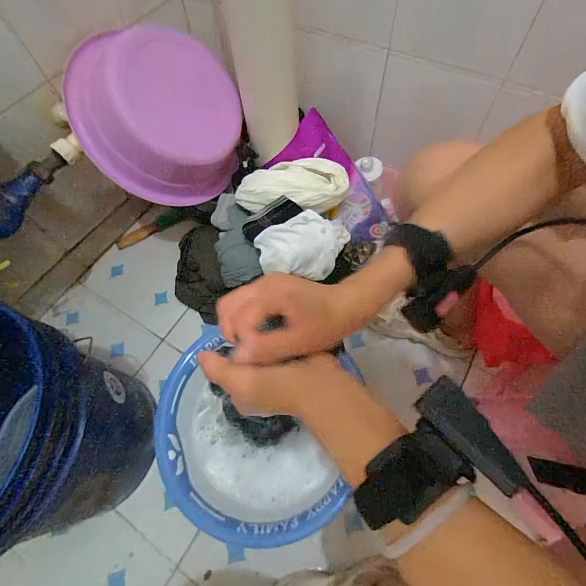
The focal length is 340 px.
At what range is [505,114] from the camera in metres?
0.584

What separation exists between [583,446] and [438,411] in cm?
26.0

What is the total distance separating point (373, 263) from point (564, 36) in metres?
0.482

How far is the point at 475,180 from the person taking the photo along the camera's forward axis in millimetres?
285

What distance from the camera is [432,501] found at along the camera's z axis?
19.0 cm

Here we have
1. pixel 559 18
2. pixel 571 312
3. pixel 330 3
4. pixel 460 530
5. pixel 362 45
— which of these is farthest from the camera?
pixel 362 45

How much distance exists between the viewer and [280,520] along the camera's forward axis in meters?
0.537

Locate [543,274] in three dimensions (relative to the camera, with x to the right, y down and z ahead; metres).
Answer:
(0.273, -0.020, 0.370)

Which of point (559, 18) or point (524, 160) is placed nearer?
point (524, 160)

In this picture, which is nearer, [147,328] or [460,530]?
[460,530]

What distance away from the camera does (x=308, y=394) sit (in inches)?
9.19

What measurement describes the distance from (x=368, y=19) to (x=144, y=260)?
2.254 feet

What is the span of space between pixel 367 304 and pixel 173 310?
0.632 meters

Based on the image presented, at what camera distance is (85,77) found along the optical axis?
55.5cm

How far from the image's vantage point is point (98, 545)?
0.651 metres

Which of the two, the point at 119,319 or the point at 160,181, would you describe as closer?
the point at 160,181

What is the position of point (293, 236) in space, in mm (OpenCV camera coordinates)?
(0, -105, 629)

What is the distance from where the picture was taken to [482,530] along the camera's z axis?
0.580 feet

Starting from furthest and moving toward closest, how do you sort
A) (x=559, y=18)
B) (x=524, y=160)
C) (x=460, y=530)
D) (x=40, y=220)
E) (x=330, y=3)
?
(x=40, y=220)
(x=330, y=3)
(x=559, y=18)
(x=524, y=160)
(x=460, y=530)

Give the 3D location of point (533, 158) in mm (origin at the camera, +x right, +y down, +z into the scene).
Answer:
(188, -105, 265)

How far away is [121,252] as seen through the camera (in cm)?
86.4

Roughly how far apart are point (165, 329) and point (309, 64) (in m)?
0.650

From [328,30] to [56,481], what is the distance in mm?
841
